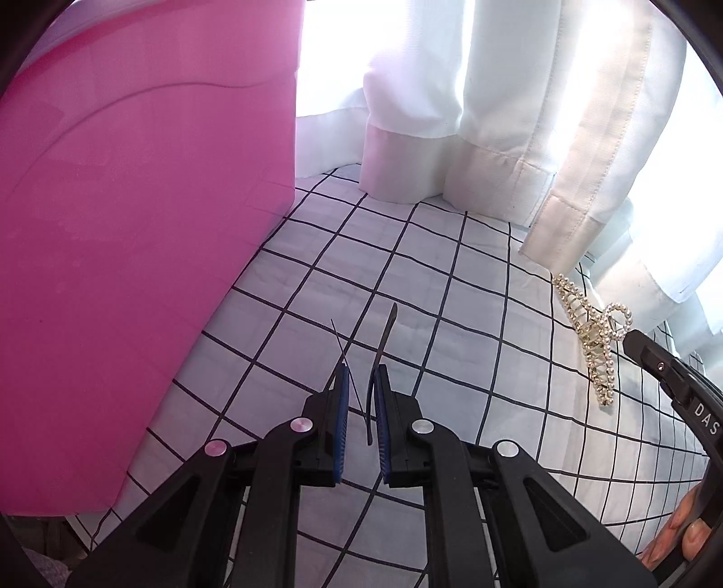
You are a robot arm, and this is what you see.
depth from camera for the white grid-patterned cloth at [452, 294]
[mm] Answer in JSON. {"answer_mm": 194}
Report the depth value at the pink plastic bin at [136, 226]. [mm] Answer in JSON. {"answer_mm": 75}
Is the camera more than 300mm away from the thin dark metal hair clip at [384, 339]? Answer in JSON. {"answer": false}
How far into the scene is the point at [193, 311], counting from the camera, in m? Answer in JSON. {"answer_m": 0.138}
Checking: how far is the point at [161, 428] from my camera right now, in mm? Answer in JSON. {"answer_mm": 126}
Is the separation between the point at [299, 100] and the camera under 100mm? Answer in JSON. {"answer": false}
